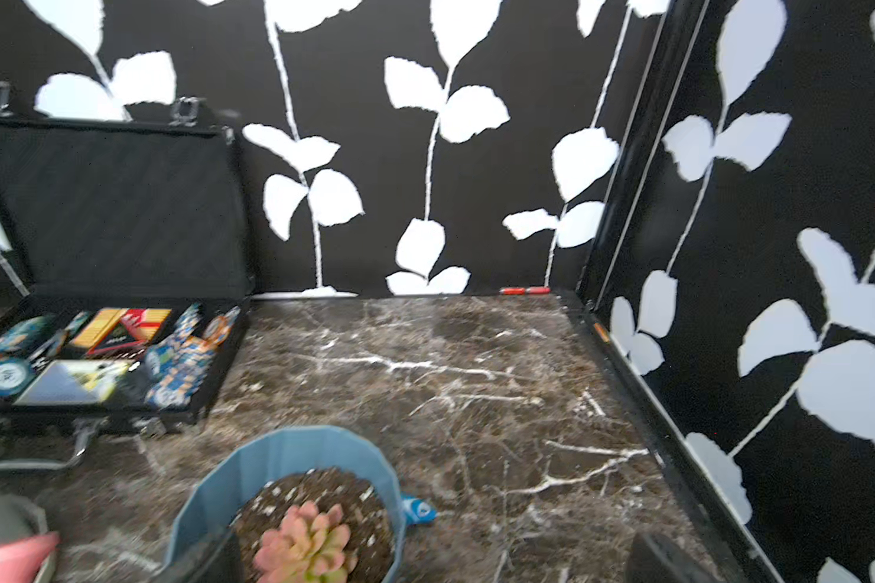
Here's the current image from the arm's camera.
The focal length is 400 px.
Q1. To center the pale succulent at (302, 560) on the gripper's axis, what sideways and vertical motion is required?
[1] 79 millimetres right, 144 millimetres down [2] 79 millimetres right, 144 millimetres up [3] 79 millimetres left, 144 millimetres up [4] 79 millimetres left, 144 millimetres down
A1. 4

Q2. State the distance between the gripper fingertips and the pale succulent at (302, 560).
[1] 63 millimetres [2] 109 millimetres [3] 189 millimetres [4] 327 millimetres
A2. 3

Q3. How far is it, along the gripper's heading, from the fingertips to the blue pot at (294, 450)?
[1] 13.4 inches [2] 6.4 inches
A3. 2

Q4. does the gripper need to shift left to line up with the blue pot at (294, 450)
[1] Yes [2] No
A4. 1

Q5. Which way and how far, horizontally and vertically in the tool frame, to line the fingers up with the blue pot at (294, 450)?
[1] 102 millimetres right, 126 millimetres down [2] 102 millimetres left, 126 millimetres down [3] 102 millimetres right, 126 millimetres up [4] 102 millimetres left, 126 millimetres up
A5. 2

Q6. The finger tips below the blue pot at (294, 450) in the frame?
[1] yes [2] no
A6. 1

